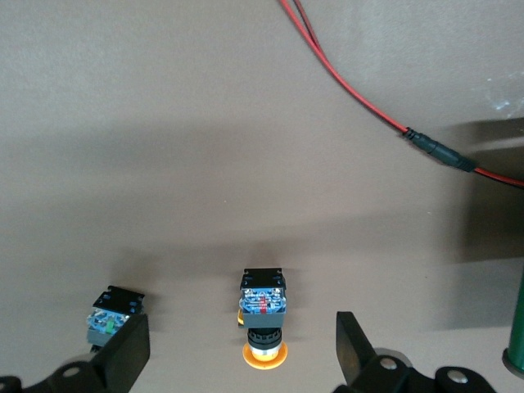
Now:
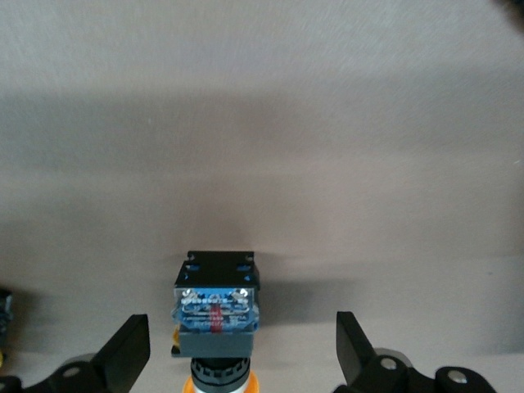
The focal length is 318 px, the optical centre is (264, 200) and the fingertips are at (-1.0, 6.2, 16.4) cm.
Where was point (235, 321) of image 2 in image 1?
[273, 306]
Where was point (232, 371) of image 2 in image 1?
[272, 336]
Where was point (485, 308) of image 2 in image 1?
[427, 299]
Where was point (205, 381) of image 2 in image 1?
[257, 341]
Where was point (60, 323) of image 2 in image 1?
[170, 313]
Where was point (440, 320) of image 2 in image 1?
[399, 308]
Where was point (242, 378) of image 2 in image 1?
[278, 341]
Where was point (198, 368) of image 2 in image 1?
[252, 334]
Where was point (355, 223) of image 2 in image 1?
[338, 249]
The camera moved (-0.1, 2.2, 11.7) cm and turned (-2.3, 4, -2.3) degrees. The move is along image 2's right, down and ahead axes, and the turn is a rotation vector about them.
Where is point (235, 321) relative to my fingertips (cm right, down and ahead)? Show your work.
Match in image 1: (273, 306)
Lens distortion: small
Without the rotation = (273, 306) rotated by (2.3, -4, 2.3) degrees = (247, 292)
Disparity in y = 292 - 321 = -29 px
Pixels from centre = 292 - 200 = 92 px
Depth = (focal length * move down - pixels from centre * move ahead) / disparity = (318 * 2.2 - 92 * 11.7) / (-29) = (699.6 - 1076.4) / (-29) = -376.8 / (-29) = 13.0 cm
Right of the camera = (x - centre x) * depth / focal length = (235 - 264) * 13.0 / 318 = -1.2 cm
Down from the camera = (y - centre y) * depth / focal length = (321 - 200) * 13.0 / 318 = 4.9 cm
From the fingertips = (right, down, depth) - fingertips = (-1.2, 4.9, 13.0) - (-1.0, 6.2, 16.4) = (-0.2, -1.3, -3.4) cm
Between the fingers? maybe
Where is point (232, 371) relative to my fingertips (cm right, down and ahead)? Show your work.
Match in image 1: (272, 336)
Lens distortion: small
Without the rotation = (272, 336) rotated by (2.3, -4, 2.3) degrees = (245, 321)
Disparity in y = 321 - 371 = -50 px
Pixels from centre = 321 - 200 = 121 px
Depth = (focal length * move down - pixels from centre * move ahead) / disparity = (318 * 2.2 - 121 * 11.7) / (-50) = (699.6 - 1415.7) / (-50) = -716.1 / (-50) = 14.3 cm
Right of the camera = (x - centre x) * depth / focal length = (232 - 264) * 14.3 / 318 = -1.4 cm
Down from the camera = (y - centre y) * depth / focal length = (371 - 200) * 14.3 / 318 = 7.7 cm
From the fingertips = (right, down, depth) - fingertips = (-1.4, 7.7, 14.3) - (-1.0, 6.2, 16.4) = (-0.4, 1.5, -2.1) cm
Between the fingers? maybe
